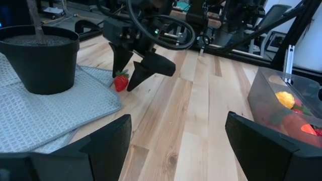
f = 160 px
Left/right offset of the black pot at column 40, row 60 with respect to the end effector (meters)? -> Something like 0.207 m left.
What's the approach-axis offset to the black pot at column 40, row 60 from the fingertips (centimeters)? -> Roughly 16.4 cm.
